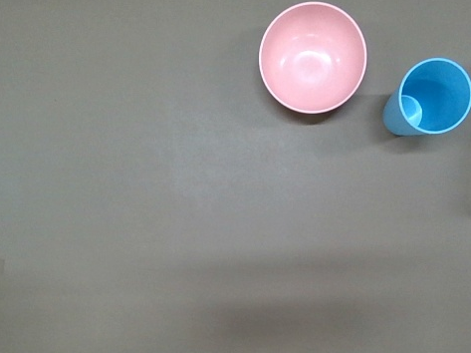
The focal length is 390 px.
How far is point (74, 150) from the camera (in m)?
0.555
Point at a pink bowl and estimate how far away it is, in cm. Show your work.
Pixel: (314, 44)
Edge pixels: (259, 57), (365, 57)
Apparent size = 365 - 259 = 106 px
Physical size ≈ 13.4 cm
Depth = focal length · physical size / apparent size = 390 · 13.4 / 106 = 49.3 cm
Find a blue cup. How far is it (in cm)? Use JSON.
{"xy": [431, 101], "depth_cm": 50.5}
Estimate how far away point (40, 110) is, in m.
0.551
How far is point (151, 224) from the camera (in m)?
0.563
